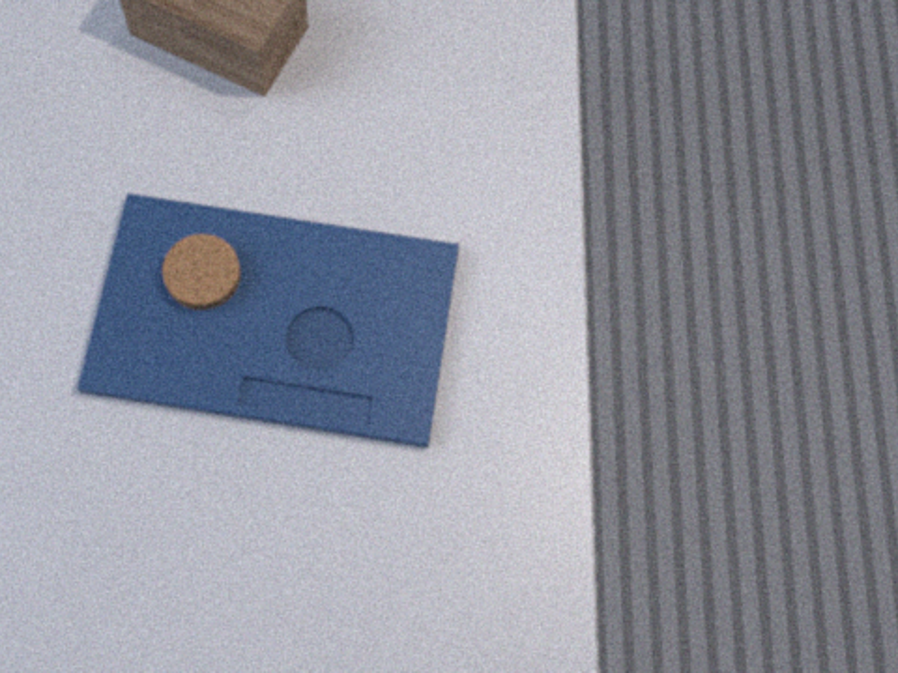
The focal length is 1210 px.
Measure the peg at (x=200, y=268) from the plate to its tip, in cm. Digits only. 1.0
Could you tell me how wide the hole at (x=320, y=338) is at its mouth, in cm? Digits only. 4.0
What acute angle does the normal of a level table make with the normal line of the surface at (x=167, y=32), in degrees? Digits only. 90
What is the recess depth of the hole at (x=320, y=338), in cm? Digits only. 0.4
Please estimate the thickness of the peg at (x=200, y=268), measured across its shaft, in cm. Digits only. 4.4
